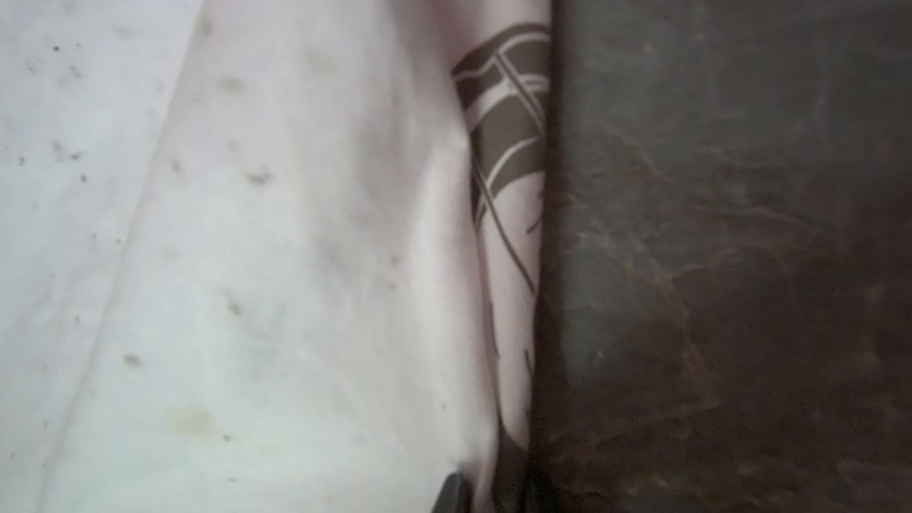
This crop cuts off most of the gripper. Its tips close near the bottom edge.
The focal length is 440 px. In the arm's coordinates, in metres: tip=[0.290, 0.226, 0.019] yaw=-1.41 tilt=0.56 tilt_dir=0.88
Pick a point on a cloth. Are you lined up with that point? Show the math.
Cloth: at (212, 78)
Where the gripper would land: (485, 502)
Error right in the image ≈ -0.048 m
Error up in the image ≈ 0.083 m
Image right, in the arm's axes = (cos(yaw), sin(yaw)) = (cos(-1.41), sin(-1.41)) = (0.160, -0.987)
Image up, in the arm's axes = (-sin(yaw), cos(yaw)) = (0.987, 0.160)
Move = error right × image right + error up × image up = -0.048 × (0.160, -0.987) + 0.083 × (0.987, 0.160) = (0.074, 0.061) m
New position = tip + move = (0.290, 0.226) + (0.074, 0.061) = (0.364, 0.287) m
Length of the move = √(0.074² + 0.061²) = 0.096 m
Lined up (within 0.02 m)? 0.096 ≥ 0.02, so no
